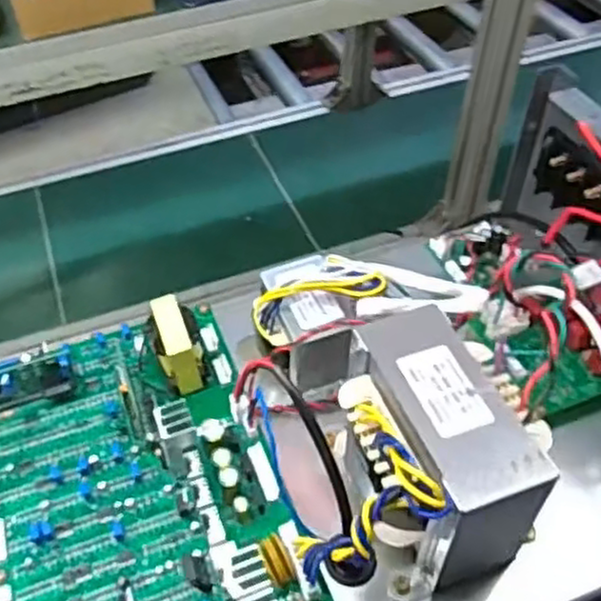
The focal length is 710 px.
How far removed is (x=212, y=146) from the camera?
118.0cm

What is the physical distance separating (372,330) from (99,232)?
29.37 inches

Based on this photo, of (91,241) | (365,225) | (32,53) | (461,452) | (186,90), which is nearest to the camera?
(461,452)

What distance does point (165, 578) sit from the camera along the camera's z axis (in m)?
0.407

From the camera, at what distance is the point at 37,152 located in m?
1.248

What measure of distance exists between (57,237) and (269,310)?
67.0 cm

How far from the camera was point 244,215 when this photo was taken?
1073 millimetres

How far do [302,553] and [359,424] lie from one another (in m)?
0.075

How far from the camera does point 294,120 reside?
125.9 cm

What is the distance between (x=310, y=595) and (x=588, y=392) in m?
0.227

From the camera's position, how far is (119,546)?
0.418m

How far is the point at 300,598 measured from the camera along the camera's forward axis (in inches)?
15.80

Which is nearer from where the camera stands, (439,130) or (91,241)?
(91,241)

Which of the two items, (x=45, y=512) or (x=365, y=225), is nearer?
(x=45, y=512)

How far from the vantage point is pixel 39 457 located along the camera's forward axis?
0.453 m

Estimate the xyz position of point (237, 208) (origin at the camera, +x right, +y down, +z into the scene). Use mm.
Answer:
(-97, -143, 1087)

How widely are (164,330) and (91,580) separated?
146mm

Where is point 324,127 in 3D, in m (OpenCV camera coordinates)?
(0.044, -0.320, 1.296)

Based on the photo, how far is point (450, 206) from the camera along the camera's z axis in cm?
100.9

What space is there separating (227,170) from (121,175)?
17.9 centimetres

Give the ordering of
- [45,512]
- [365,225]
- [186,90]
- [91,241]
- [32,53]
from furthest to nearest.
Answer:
[186,90], [365,225], [91,241], [32,53], [45,512]

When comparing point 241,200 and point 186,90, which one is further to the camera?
point 186,90

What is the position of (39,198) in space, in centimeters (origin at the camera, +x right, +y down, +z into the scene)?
(-41.7, -16.2, 109.4)
